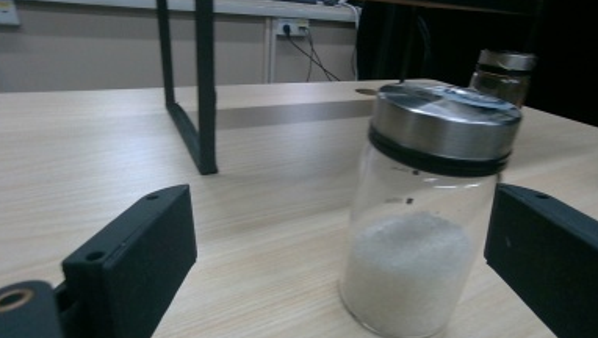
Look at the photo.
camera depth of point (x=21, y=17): 121.5 centimetres
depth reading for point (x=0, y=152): 30.6 centimetres
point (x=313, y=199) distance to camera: 27.0 centimetres
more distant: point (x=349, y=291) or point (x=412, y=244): Point (x=349, y=291)
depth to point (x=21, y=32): 123.2 centimetres
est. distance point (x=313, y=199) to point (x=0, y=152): 27.8 centimetres
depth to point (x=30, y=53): 126.8 centimetres
